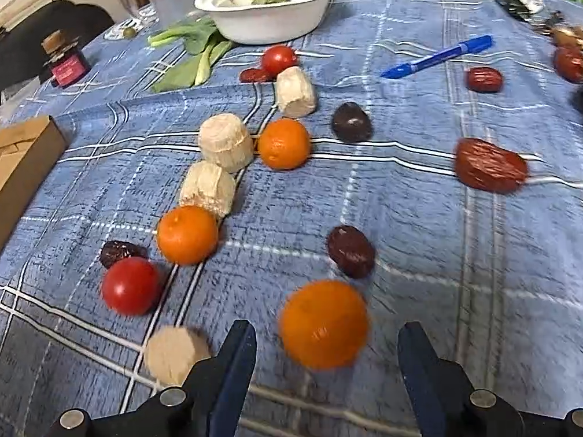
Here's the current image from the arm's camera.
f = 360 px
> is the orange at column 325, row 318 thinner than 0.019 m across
nope
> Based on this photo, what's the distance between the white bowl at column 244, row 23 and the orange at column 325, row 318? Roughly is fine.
~0.29 m
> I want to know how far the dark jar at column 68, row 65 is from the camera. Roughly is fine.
~0.38 m
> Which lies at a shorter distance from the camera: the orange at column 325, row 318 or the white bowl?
the orange
